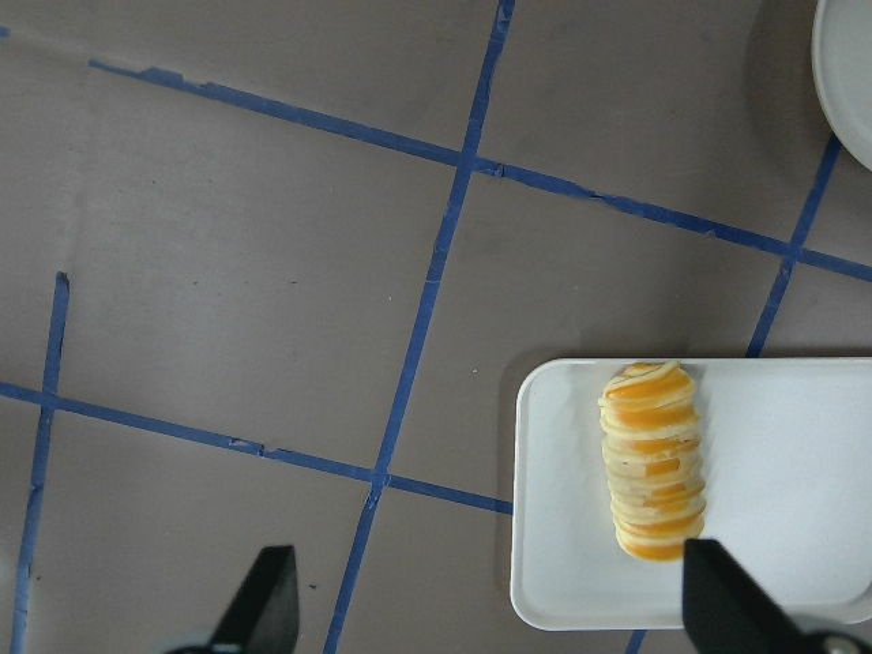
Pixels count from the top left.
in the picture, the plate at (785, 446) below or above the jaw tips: above
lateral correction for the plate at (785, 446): right
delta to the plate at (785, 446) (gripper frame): right: 0.244 m; down: 0.065 m; forward: 0.304 m
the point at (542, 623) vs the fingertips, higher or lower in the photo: lower
